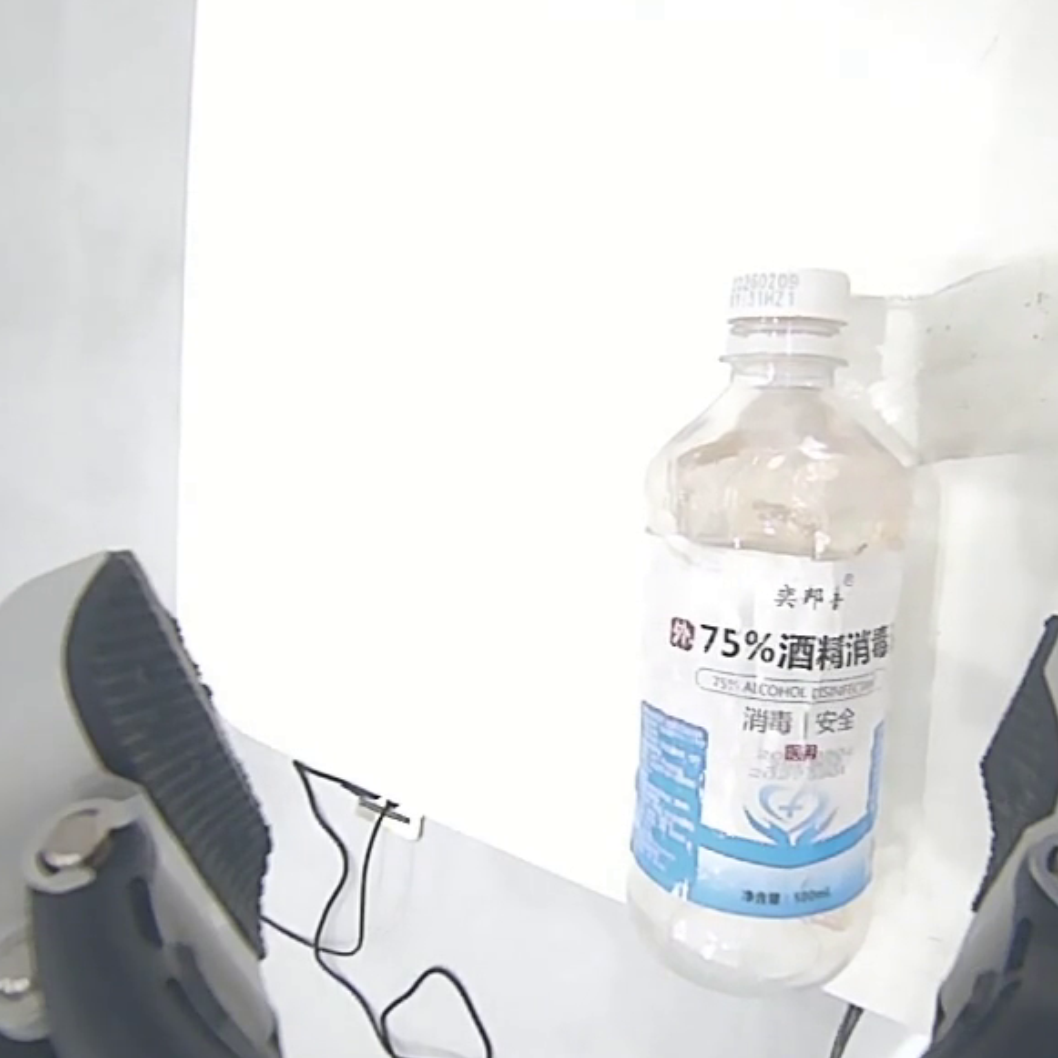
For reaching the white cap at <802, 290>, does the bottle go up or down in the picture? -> Up.
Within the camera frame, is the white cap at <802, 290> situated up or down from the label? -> Up.
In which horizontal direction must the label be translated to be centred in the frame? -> Left.
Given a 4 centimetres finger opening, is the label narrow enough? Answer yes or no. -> No.
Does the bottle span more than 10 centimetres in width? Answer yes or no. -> No.
